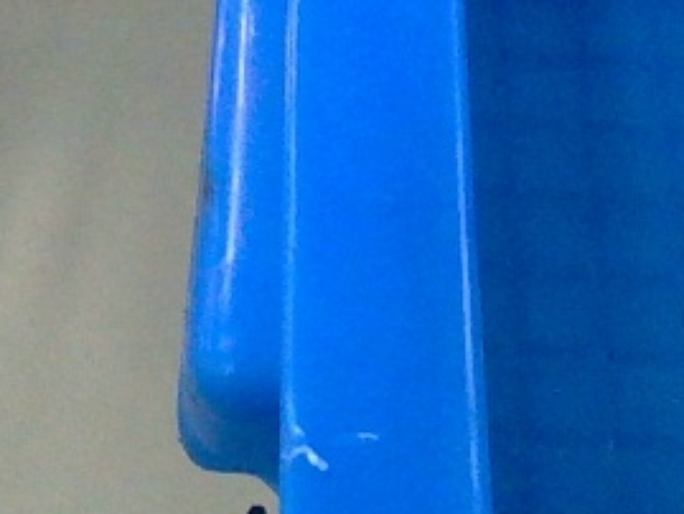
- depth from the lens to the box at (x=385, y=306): 7 centimetres
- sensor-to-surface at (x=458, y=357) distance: 7 centimetres
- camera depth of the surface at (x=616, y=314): 25 centimetres
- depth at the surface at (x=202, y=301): 8 centimetres
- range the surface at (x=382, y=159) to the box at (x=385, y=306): 1 centimetre
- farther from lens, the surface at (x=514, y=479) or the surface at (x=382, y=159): the surface at (x=514, y=479)
